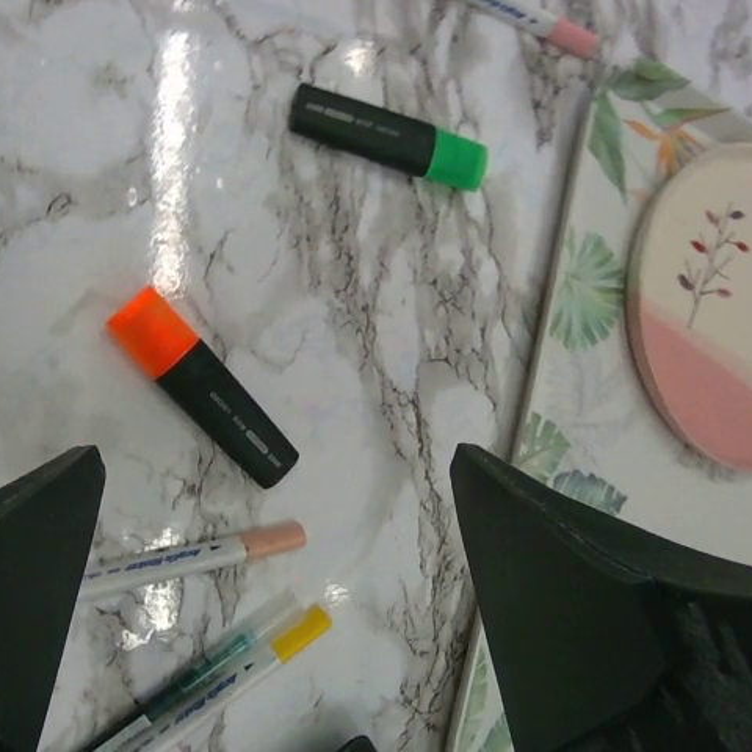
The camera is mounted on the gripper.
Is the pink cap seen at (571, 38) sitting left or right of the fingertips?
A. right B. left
A. right
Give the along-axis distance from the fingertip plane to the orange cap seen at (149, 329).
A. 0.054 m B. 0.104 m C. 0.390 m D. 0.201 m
B. 0.104 m
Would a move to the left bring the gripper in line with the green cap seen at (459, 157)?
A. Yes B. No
B. No
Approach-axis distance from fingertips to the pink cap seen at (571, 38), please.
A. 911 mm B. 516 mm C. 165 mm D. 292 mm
D. 292 mm
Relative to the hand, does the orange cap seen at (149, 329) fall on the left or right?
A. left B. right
A. left
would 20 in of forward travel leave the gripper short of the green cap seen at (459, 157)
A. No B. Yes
A. No
